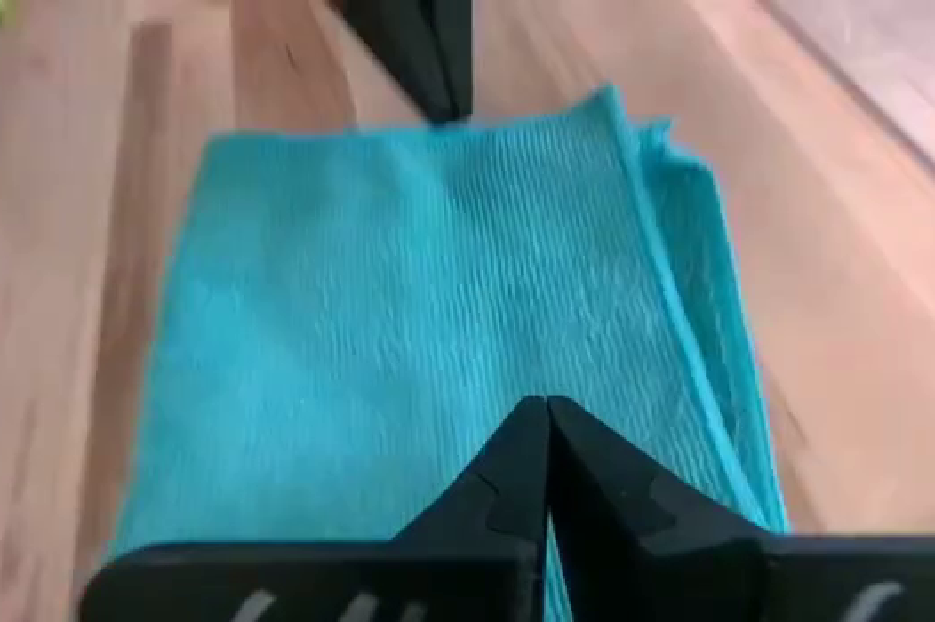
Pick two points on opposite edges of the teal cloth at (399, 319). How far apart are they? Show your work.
Actual span: about 16.5 cm
Opposite edges: (157, 329), (740, 307)
Span in the image = sqrt((740 - 157)^2 + (329 - 307)^2) = 583 px
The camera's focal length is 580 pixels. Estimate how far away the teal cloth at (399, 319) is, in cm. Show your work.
Depth = focal length * actual span / span in the image = 580 * 16.5 / 583 = 16.4 cm
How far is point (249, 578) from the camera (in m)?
0.04
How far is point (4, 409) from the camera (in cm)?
16.1
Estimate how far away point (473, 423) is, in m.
0.14
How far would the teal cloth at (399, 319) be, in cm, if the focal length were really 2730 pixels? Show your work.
Depth = focal length * actual span / span in the image = 2730 * 16.5 / 583 = 77.3 cm
